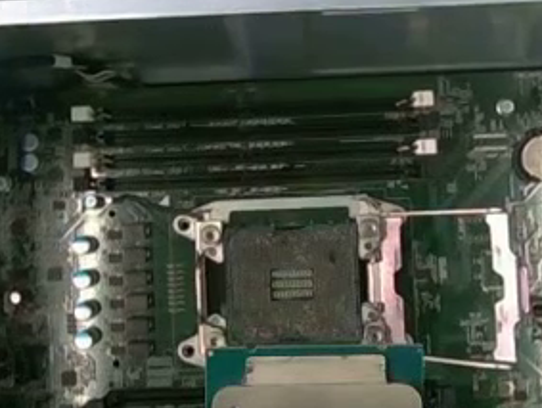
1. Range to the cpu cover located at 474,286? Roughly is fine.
13 inches
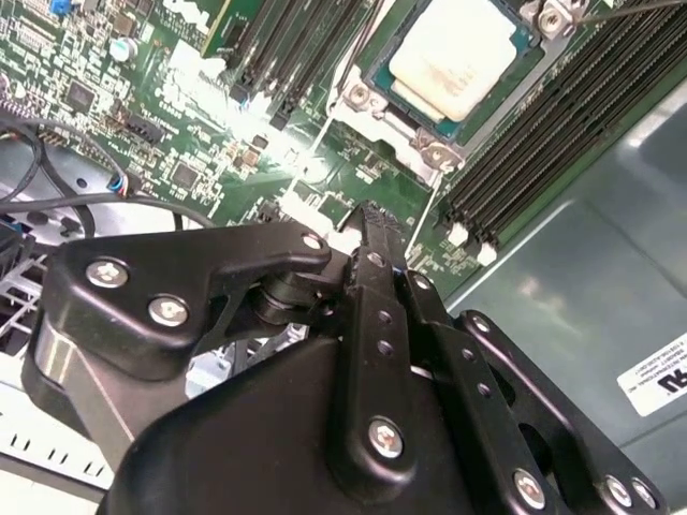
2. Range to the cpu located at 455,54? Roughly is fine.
7 inches
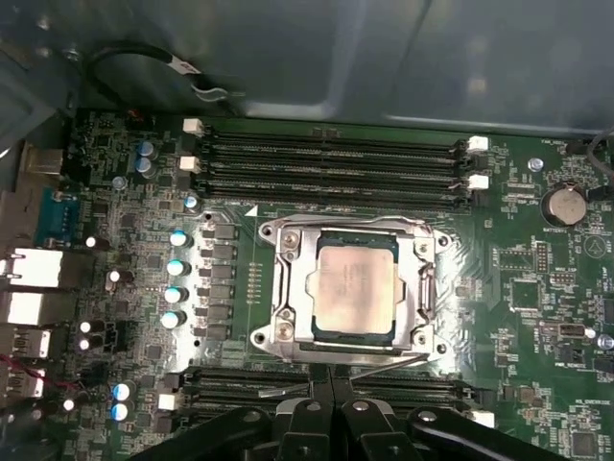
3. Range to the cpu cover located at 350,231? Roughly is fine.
8 inches
